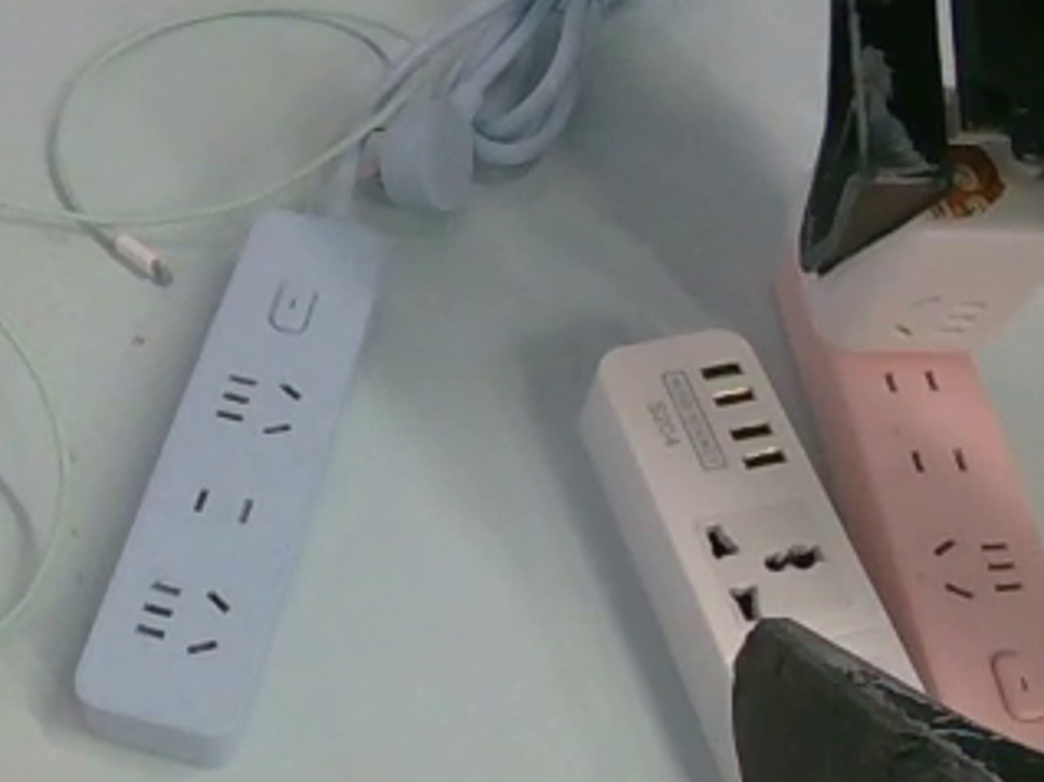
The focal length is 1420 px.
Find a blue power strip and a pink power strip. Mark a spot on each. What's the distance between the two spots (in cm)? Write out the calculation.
Blue power strip: at (192, 609), depth ≈ 37.1 cm
Pink power strip: at (917, 448), depth ≈ 40.8 cm
Difference in the image plane ≈ 21.1 cm
Depth difference = 40.8 - 37.1 = 3.7 cm
Straight-line distance = √(difference in the image plane² + depth difference²) = √(21.1² + 3.7²) = 21.4 cm
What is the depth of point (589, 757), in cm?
38.4
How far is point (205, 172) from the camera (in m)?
0.489
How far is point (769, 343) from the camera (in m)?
0.462
